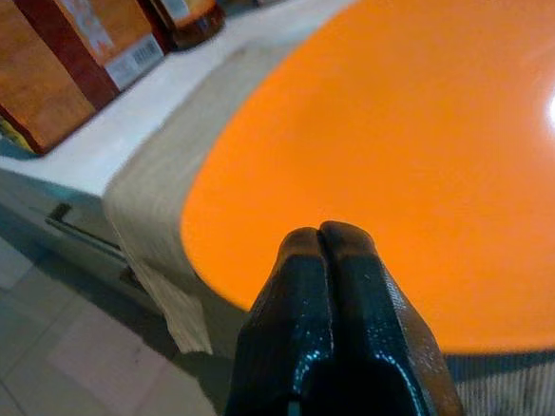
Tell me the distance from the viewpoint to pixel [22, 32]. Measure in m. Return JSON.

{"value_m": 0.308}

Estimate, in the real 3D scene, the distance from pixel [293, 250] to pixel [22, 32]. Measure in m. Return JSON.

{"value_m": 0.337}

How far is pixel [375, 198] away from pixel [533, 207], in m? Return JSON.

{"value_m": 0.053}

